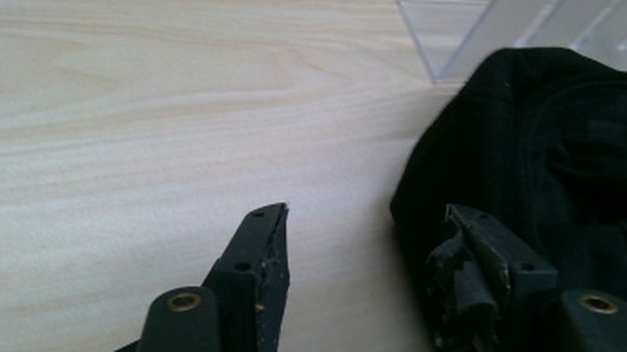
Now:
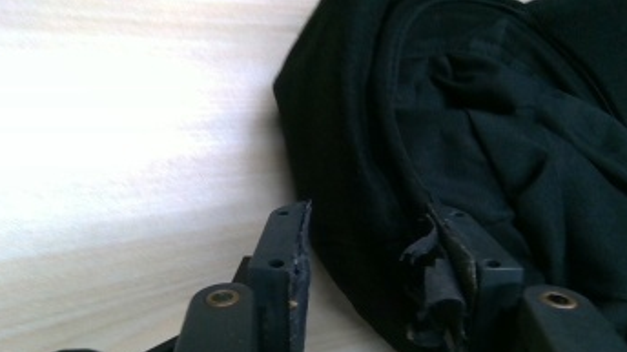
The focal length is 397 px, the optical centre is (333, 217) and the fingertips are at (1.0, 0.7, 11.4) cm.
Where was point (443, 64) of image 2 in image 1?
[562, 152]
